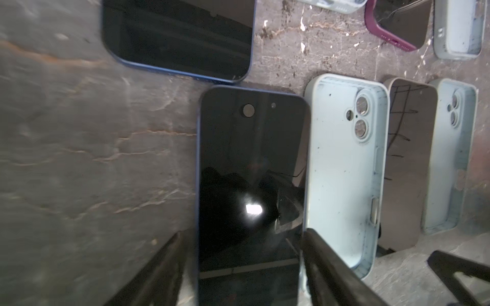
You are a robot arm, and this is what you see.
[request] What's the z-distance of the phone case at 448,215 from the camera?
[reply] 20.2 cm
[request] Operator question: is the phone case at 448,215 to the gripper's left in this view? Answer yes or no.
[reply] no
